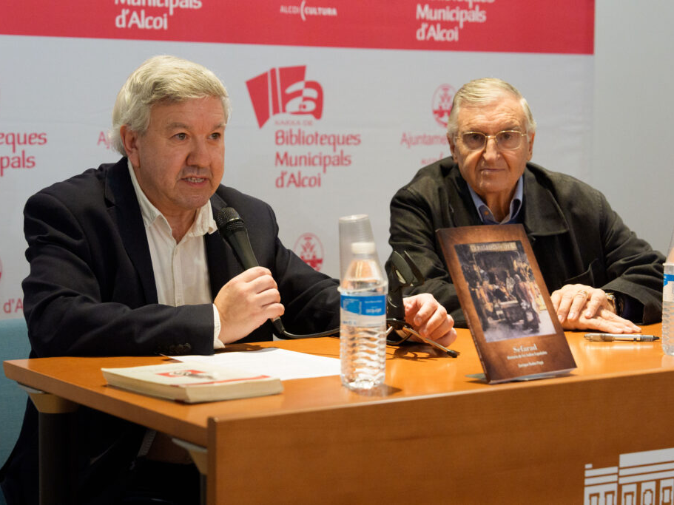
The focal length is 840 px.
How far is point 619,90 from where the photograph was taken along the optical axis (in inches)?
167

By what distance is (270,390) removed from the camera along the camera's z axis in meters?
1.40

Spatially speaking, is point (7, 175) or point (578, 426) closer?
point (578, 426)

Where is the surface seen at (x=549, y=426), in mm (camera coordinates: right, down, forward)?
(389, 318, 1532)

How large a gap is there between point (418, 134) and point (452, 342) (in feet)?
5.85

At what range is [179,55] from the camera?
3.25 meters

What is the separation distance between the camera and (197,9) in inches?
128

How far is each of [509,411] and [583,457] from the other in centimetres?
21

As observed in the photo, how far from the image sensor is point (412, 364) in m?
1.76

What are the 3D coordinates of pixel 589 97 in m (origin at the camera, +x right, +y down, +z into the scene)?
(1.21, -0.74, 4.01)

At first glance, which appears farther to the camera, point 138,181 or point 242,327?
point 138,181

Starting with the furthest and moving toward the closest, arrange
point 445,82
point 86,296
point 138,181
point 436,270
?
1. point 445,82
2. point 436,270
3. point 138,181
4. point 86,296

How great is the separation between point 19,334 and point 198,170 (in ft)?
2.45

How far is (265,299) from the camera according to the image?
1911mm

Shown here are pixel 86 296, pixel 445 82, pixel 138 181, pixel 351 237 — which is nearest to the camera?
pixel 351 237

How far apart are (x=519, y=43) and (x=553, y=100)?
1.04 ft

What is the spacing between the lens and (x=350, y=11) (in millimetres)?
3516

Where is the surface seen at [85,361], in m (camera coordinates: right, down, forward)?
(-0.54, 0.23, 1.79)

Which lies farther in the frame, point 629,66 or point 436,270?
point 629,66

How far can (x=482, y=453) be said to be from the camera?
1.46m

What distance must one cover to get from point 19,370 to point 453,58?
2562mm

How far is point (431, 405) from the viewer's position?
1.40m

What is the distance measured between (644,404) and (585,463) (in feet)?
0.59
